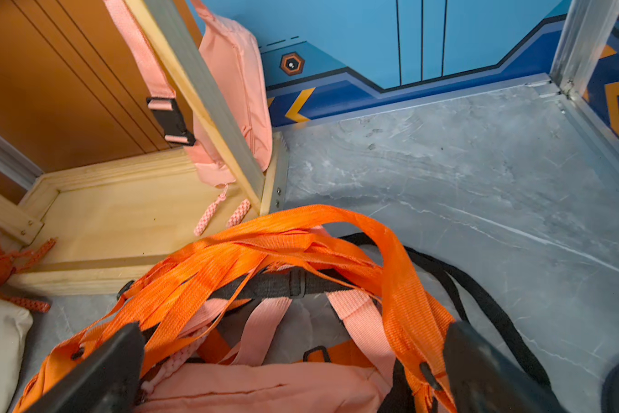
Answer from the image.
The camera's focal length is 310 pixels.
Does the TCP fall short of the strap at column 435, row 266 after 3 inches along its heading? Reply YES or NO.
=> YES
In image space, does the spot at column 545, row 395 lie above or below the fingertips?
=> In the image, the spot at column 545, row 395 is below the fingertips.
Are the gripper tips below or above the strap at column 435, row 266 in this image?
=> The gripper tips appear below the strap at column 435, row 266 in the image.
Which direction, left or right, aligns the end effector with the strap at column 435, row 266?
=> Should be right.
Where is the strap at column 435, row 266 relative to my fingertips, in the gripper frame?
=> The gripper should go 6.6 inches to the right, 7.0 inches down and 8.5 inches forward.
